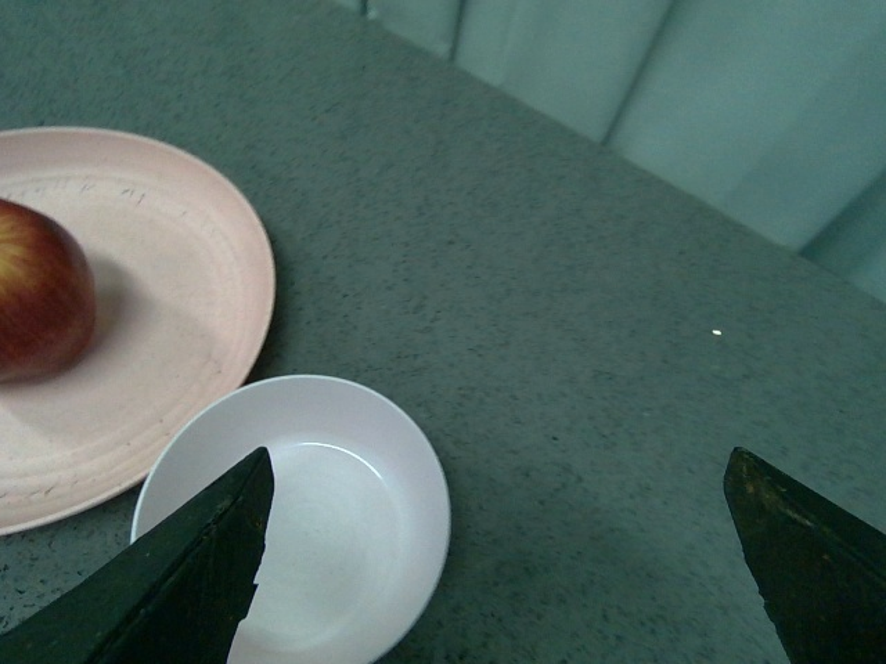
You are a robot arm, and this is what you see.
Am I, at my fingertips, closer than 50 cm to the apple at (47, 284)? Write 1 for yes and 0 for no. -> 1
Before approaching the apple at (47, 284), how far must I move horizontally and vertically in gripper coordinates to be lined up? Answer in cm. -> 17.9 cm to the left, 2.8 cm down
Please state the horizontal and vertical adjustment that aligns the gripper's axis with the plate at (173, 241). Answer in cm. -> 16.8 cm to the left, 4.3 cm down
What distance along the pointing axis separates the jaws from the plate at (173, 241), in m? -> approximately 0.233 m
